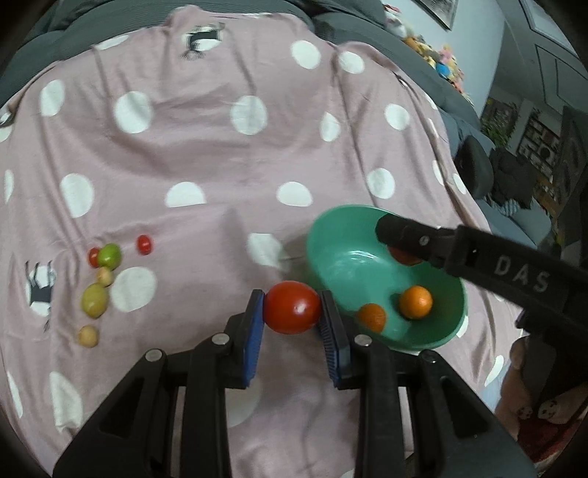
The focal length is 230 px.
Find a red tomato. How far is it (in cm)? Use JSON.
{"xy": [290, 304], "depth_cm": 10.5}
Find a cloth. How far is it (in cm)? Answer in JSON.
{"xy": [207, 133], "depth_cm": 31.9}
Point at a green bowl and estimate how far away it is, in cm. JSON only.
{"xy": [348, 261], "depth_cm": 31.4}
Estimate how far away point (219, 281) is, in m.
0.26
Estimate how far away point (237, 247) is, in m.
0.28
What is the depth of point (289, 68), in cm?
32.5
